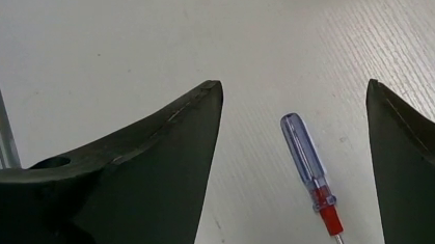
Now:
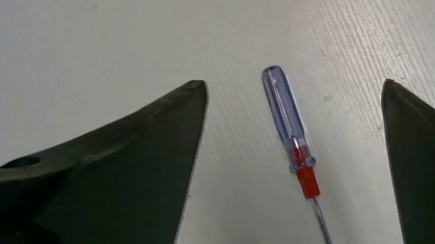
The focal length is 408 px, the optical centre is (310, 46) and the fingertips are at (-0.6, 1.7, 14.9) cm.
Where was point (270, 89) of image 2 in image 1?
[289, 135]
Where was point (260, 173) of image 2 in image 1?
[286, 215]
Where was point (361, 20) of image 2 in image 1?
[368, 63]
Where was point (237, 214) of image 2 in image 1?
out of view
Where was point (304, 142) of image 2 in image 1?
[324, 182]
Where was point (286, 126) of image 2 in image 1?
[306, 168]
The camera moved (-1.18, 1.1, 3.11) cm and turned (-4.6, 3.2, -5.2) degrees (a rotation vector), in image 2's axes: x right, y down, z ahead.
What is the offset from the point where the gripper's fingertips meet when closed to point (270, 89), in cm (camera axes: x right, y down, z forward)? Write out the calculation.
Same point in image 1: (289, 135)
Lens distortion: small
Corrected for the turn = (289, 135) rotated by (4.6, -3.2, 5.2) degrees = (260, 98)
Parallax in x = 260 − 270 = -10 px
Pixels from centre = 260 − 310 = -50 px
Depth = (focal length × move right − pixels from centre × move ahead) ÷ parallax = (408 × (-1.18) − (-50) × 3.11) ÷ (-10) = (-481.44 − (-155.5)) ÷ (-10) = -325.94 ÷ (-10) = 32.6 cm
Right of the camera = (x − centre x) × depth ÷ focal length = (270 − 310) × 32.6 ÷ 408 = -3.2 cm
Down from the camera = (y − centre y) × depth ÷ focal length = (89 − 46) × 32.6 ÷ 408 = 3.4 cm
Offset = (right, down, depth) − fingertips = (-3.2, 3.4, 32.6) − (-0.6, 1.7, 14.9) = (-2.6, 1.7, 17.7) cm
Would closing now pinch that exact spot? no
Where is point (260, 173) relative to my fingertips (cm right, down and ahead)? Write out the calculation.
Same point in image 1: (286, 215)
Lens distortion: small
Corrected for the turn = (286, 215) rotated by (4.6, -3.2, 5.2) degrees = (251, 175)
Parallax in x = 251 − 260 = -9 px, too small to triangulate
Estimated depth ≈ 31.9 cm
Right of the camera = (x − centre x) × depth ÷ focal length = (260 − 310) × 31.9 ÷ 408 = -3.9 cm
Down from the camera = (y − centre y) × depth ÷ focal length = (173 − 46) × 31.9 ÷ 408 = 9.9 cm
Offset = (right, down, depth) − fingertips = (-3.9, 9.9, 31.9) − (-0.6, 1.7, 14.9) = (-3.3, 8.2, 17.0) cm
Would closing now pinch that exact spot? no
